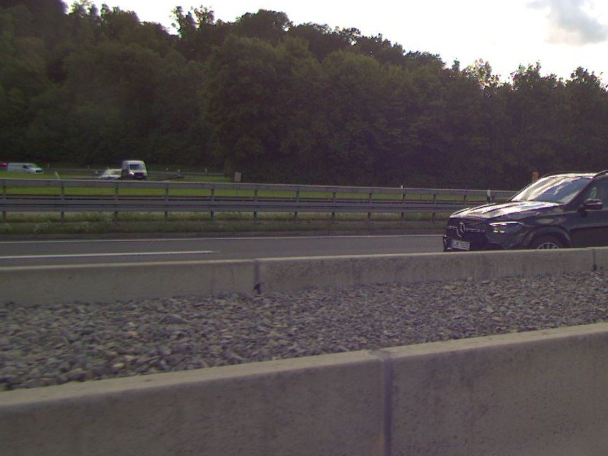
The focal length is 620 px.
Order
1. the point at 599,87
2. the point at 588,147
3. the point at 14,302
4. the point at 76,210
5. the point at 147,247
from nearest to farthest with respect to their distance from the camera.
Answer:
1. the point at 14,302
2. the point at 147,247
3. the point at 76,210
4. the point at 588,147
5. the point at 599,87

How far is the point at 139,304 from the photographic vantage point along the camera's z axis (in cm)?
421

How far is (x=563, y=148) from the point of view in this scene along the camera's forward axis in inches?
2128

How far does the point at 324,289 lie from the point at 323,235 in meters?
12.6

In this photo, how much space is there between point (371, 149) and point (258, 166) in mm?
10048

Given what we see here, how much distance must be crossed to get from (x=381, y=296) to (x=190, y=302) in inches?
50.8

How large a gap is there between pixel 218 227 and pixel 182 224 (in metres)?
1.01

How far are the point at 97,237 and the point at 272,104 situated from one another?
38.5 meters

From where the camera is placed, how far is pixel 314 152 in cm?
5286

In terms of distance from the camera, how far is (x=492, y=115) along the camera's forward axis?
54.2 meters

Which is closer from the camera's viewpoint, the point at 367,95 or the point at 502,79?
the point at 367,95

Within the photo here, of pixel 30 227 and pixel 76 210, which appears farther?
pixel 76 210

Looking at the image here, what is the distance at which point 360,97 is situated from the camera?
55.4 meters

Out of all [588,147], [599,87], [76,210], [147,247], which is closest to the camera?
[147,247]

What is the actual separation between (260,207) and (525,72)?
141 ft

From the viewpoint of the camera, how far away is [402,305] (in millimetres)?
4283

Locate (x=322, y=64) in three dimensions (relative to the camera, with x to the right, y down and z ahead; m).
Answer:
(1.69, -14.21, 55.94)

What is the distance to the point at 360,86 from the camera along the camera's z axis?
52.6 metres

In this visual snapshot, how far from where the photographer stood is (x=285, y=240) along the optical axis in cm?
1605

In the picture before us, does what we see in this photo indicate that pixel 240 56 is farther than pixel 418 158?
No

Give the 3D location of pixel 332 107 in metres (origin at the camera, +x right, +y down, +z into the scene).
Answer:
(2.41, -9.82, 52.23)

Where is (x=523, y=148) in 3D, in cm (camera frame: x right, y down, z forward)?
(2064, -724, 5557)

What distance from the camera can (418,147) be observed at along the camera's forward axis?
58.9 meters
